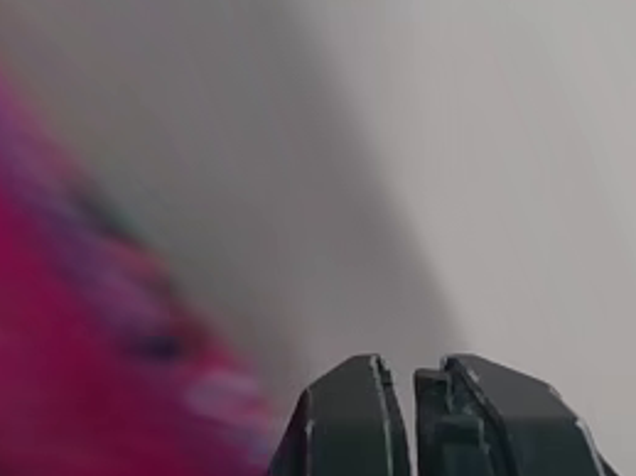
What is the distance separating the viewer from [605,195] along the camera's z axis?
0.398 ft

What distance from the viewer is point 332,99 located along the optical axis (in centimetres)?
12.3

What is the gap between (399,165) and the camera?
12.2cm

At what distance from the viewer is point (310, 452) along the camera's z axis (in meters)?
0.07

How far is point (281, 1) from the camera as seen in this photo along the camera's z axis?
0.407 feet

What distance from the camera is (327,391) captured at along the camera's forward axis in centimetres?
8.5

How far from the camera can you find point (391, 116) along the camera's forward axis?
12.3 cm

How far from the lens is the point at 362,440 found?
0.08 metres
